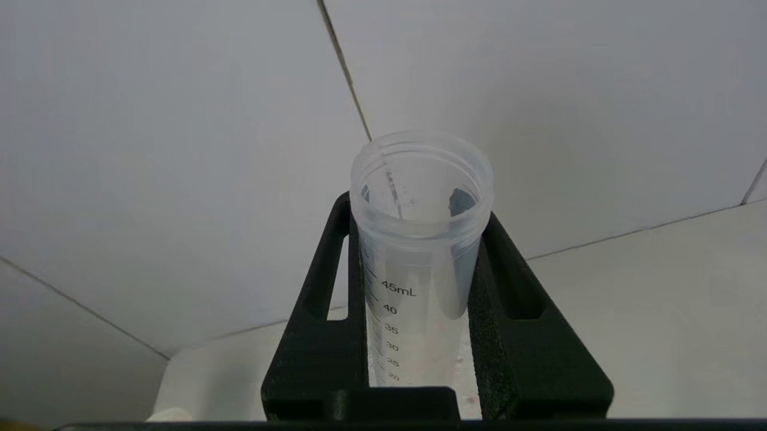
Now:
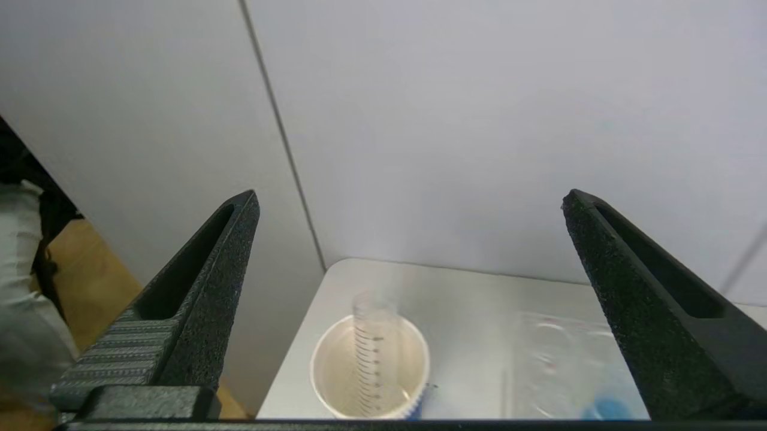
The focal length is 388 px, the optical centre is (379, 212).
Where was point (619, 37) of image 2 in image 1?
[242, 193]
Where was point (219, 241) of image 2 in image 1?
on the gripper
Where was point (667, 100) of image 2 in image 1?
[298, 212]
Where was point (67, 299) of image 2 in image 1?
out of view
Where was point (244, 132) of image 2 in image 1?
[48, 301]
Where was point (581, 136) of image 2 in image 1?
[270, 240]
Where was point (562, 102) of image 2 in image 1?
[242, 228]
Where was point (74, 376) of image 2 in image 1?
on the gripper
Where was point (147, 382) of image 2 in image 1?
on the gripper
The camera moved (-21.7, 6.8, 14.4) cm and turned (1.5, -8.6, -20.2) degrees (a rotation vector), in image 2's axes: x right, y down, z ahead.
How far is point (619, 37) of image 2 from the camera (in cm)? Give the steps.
In image 1: (242, 193)
Lens distortion: small
Without the rotation = (242, 193) rotated by (-1.5, 8.6, 20.2) degrees = (316, 169)
Disparity in x = 316 - 619 = -303 px
Pixels from centre = 316 - 379 = -63 px
Depth = (focal length * move right - pixels from centre * move ahead) / disparity = (388 * (-21.7) - (-63) * 14.4) / (-303) = (-8419.6 - (-907.2)) / (-303) = -7512.4 / (-303) = 24.8 cm
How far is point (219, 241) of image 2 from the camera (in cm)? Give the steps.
In image 1: it moves with the camera, so can't triangulate
Depth ~ 9.7 cm
